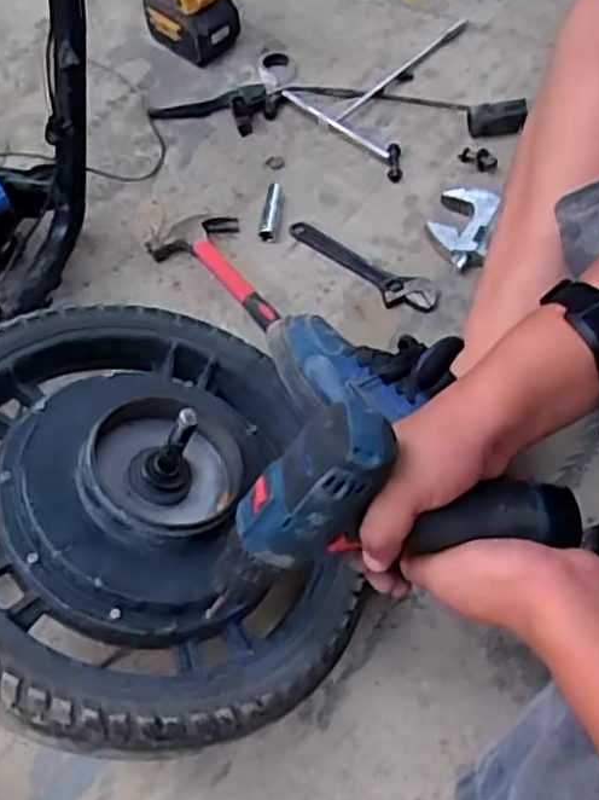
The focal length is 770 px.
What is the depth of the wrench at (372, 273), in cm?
85.7
